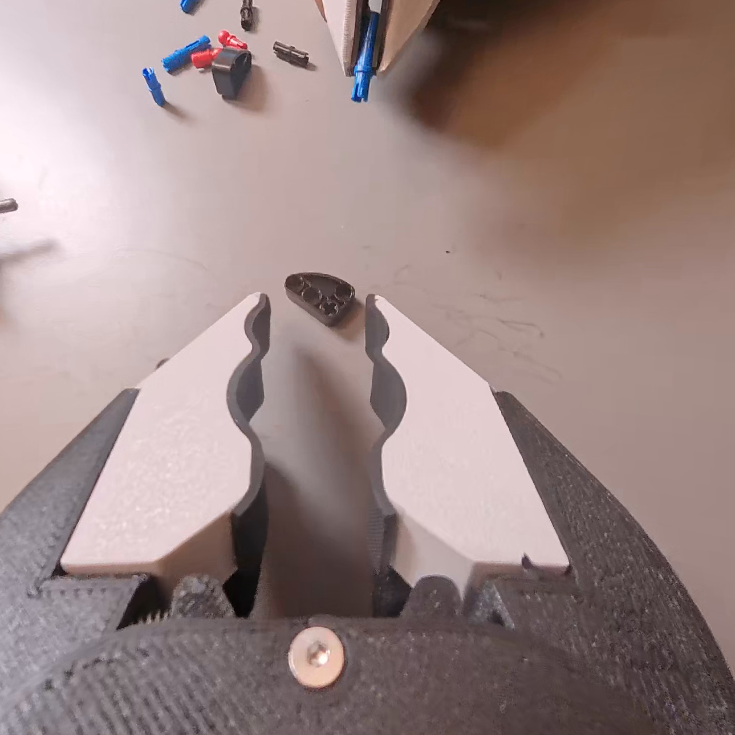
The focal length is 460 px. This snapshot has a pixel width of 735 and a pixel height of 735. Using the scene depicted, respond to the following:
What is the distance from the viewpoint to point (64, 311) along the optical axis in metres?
0.158

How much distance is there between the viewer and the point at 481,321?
0.558 ft

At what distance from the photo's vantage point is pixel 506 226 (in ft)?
0.594

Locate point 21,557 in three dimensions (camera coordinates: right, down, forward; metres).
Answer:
(-0.048, 0.026, 0.060)

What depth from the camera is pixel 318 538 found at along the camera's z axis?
14.6 cm

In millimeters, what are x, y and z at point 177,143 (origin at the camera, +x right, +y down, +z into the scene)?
(-81, -95, 181)

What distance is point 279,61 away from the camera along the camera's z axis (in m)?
0.196

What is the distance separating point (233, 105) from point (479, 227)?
11.7 centimetres

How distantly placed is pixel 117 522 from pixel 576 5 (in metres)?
0.276

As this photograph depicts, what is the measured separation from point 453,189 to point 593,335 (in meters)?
0.076

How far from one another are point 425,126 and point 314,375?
11.7cm

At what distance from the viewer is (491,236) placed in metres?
0.180

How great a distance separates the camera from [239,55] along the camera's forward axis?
0.590 feet

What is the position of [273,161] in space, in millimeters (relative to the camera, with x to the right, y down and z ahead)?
(-40, -86, 182)

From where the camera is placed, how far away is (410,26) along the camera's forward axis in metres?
0.129

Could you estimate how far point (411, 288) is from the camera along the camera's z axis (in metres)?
0.172
